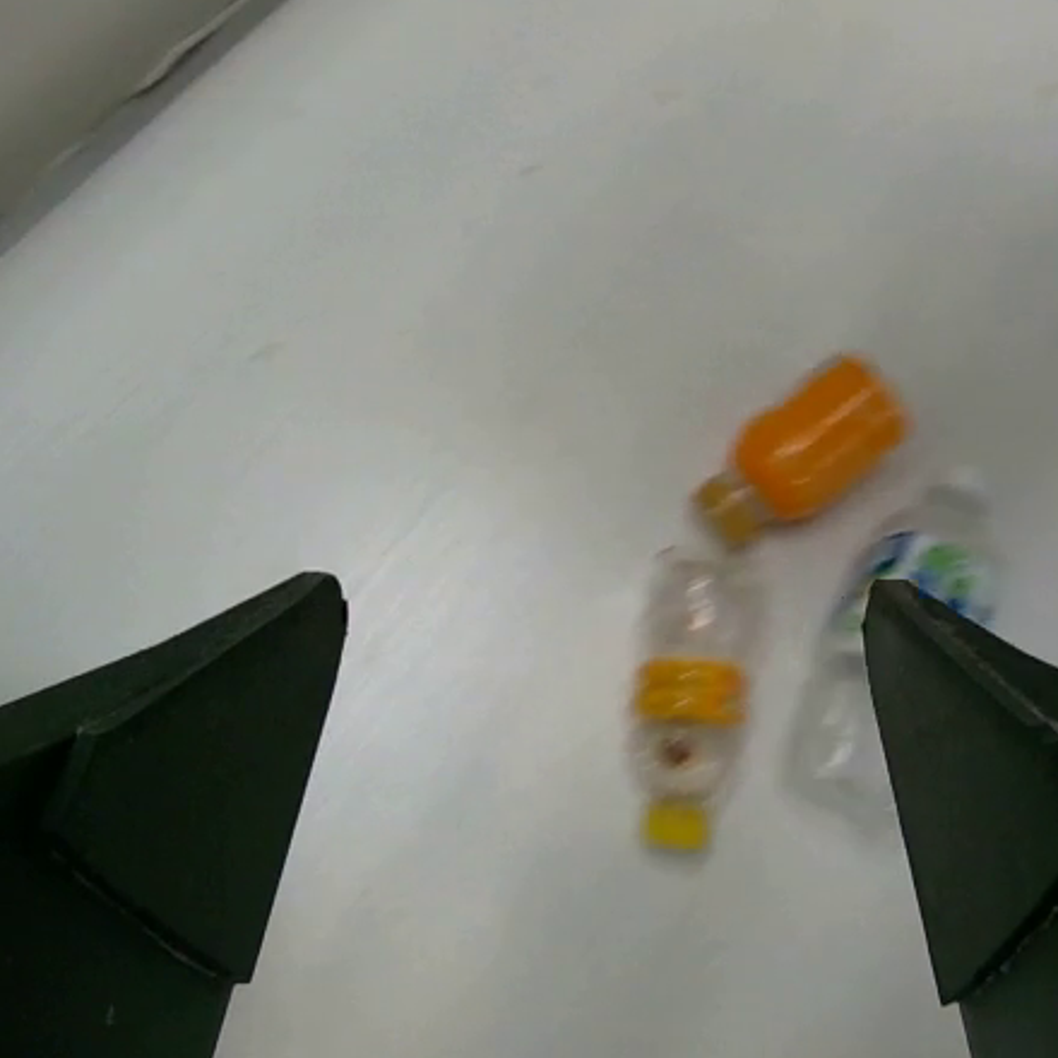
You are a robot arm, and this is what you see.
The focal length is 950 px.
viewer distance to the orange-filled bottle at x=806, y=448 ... 50.4 cm
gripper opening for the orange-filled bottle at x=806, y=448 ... 6.0 cm
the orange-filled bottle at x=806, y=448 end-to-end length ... 12.1 cm
